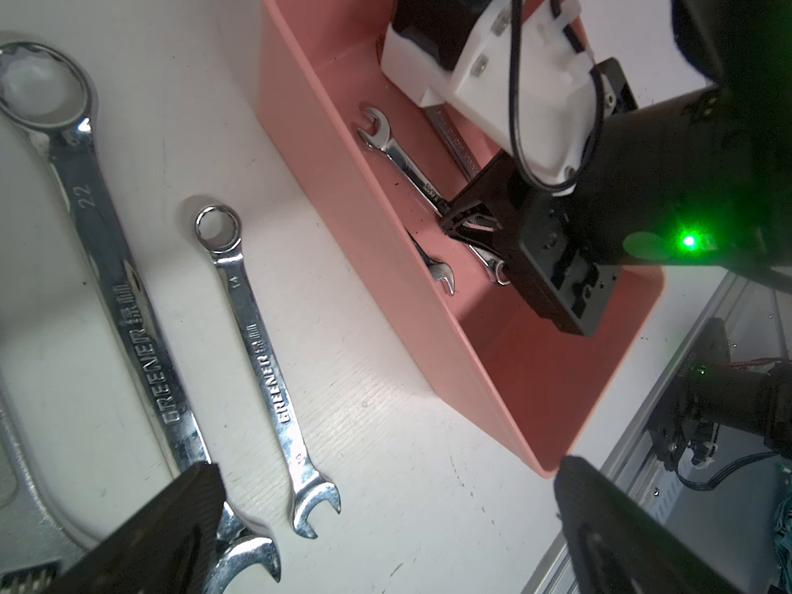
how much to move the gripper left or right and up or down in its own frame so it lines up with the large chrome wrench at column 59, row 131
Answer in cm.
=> It's 13 cm left and 7 cm up in the gripper's frame.
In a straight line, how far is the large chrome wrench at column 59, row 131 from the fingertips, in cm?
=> Looks like 18 cm.
